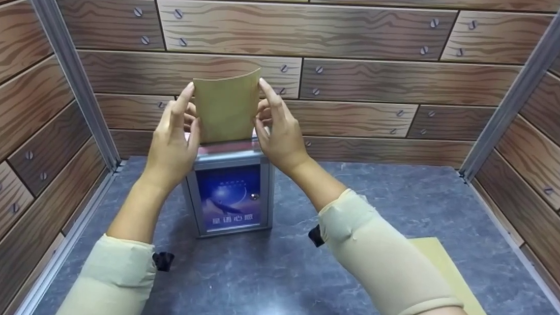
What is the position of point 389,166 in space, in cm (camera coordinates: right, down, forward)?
(36.9, 3.0, 94.6)

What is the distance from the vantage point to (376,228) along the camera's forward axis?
1.350 feet

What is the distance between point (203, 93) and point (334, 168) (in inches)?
23.61

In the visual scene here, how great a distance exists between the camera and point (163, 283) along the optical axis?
615 millimetres

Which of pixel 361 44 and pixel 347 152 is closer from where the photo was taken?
pixel 361 44

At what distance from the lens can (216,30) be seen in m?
0.658

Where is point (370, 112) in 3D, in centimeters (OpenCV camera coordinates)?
(26.9, -13.3, 82.5)

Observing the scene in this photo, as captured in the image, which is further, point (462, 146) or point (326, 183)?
point (462, 146)

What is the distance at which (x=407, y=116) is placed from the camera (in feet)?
2.738

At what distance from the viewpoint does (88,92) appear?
74.7 cm

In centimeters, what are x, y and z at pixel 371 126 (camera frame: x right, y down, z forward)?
(28.2, -9.5, 85.7)

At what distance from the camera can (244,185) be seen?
605mm

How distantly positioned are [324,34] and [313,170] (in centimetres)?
38.3

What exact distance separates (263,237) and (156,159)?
1.260ft

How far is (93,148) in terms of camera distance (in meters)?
0.835

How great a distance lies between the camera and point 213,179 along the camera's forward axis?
57.6 cm

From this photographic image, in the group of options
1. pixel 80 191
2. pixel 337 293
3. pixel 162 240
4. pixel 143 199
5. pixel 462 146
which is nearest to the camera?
pixel 143 199

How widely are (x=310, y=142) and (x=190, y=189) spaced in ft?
1.449

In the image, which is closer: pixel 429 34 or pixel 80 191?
pixel 429 34

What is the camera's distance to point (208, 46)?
681 millimetres

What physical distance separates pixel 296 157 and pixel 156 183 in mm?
229

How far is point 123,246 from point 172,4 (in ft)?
1.753

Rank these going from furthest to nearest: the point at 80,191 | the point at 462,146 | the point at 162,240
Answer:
the point at 462,146 → the point at 80,191 → the point at 162,240
